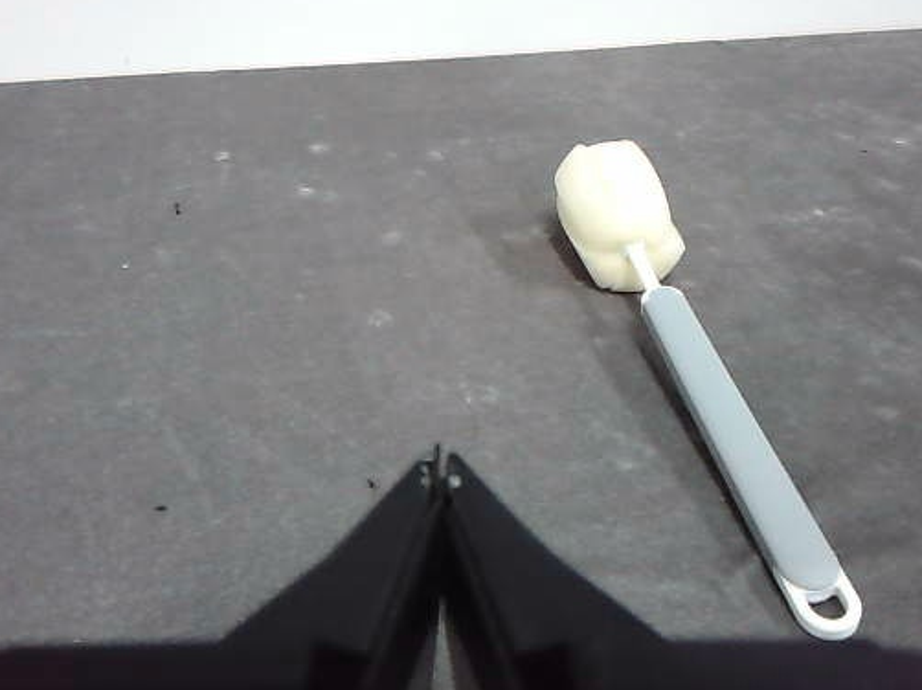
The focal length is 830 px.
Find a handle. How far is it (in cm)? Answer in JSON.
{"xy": [799, 555], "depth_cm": 25.6}
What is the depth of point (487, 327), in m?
0.382
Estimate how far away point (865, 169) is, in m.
0.544
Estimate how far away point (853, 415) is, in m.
0.332
